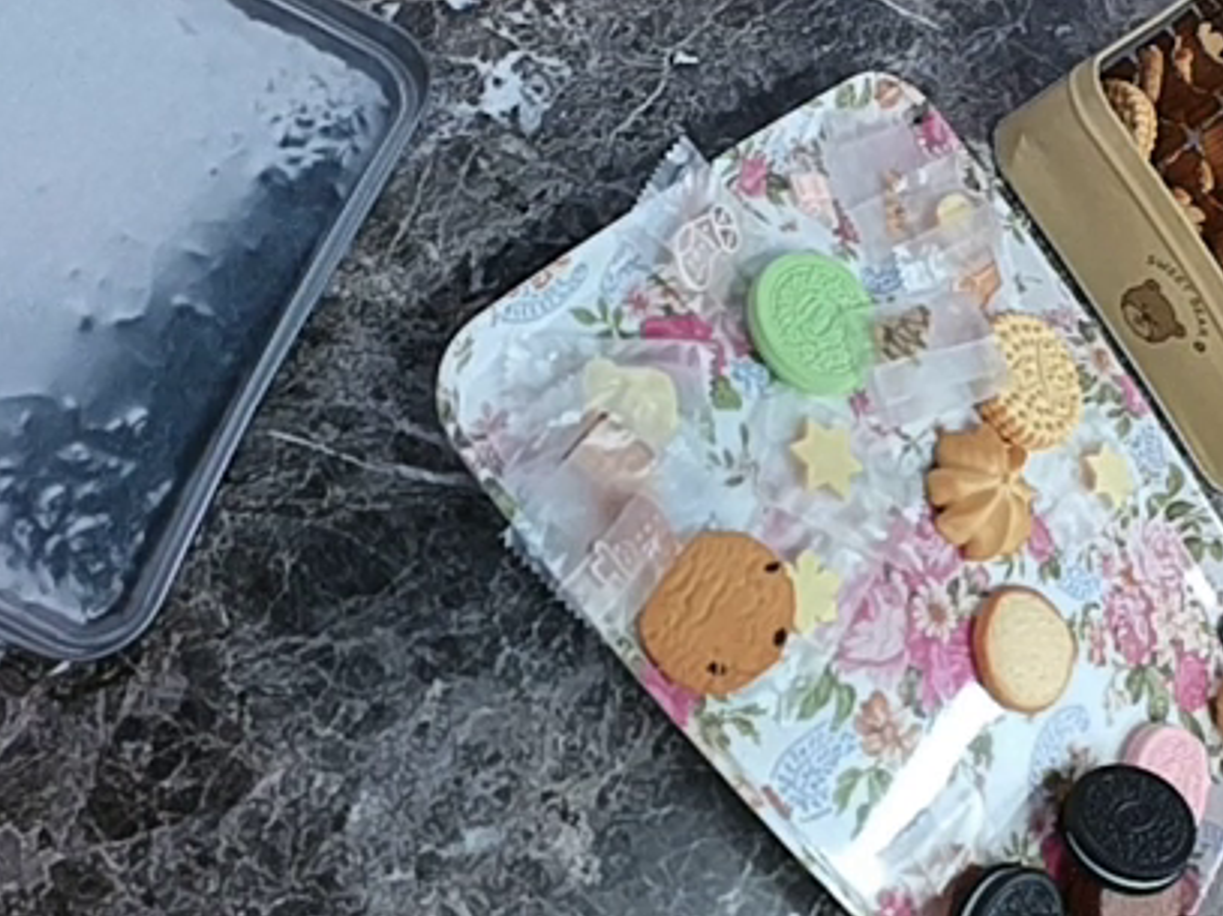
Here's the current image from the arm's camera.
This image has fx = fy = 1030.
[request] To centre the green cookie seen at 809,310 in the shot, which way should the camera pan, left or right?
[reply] Right
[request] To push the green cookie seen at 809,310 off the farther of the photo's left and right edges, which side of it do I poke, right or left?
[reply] Right
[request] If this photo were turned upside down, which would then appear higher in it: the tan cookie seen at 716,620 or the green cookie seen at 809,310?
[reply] The tan cookie
